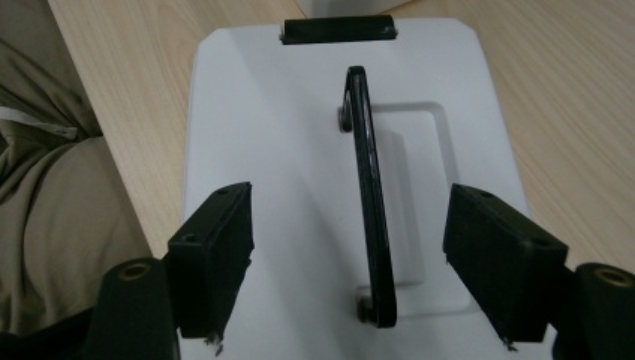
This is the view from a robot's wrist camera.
Q1. Give the pixel coordinates of a black latch.
A1. (340, 27)

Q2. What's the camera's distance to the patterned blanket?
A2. I can't find the patterned blanket in this picture.

